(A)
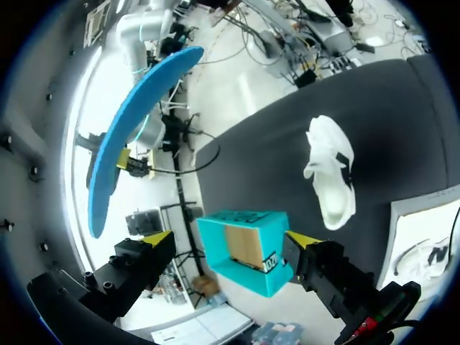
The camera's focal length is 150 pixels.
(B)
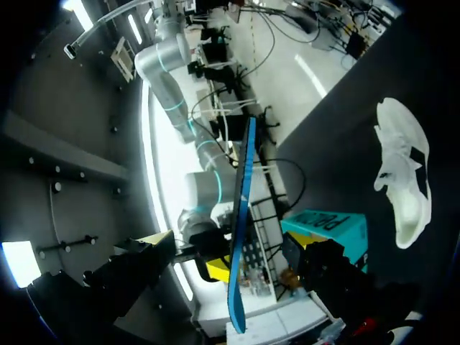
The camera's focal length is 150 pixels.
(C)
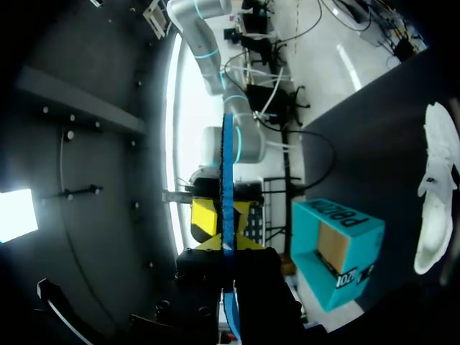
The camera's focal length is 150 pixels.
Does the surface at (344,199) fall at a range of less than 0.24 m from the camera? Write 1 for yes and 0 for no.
0
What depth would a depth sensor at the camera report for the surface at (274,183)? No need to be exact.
3.1 m
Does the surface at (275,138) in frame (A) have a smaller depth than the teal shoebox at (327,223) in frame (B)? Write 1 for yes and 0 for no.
0
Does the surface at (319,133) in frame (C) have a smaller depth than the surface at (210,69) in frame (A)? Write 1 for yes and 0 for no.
1
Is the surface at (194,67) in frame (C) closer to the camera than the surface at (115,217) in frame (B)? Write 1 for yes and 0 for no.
0
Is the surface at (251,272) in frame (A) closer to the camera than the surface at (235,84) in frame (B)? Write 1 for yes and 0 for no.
1
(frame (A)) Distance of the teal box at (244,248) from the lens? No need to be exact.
0.7 m
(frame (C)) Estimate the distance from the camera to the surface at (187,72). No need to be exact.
3.1 m
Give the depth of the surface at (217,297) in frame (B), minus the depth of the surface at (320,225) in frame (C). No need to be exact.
2.2 m
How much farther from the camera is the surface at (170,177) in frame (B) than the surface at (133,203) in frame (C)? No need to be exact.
0.6 m
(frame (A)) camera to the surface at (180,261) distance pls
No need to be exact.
2.7 m
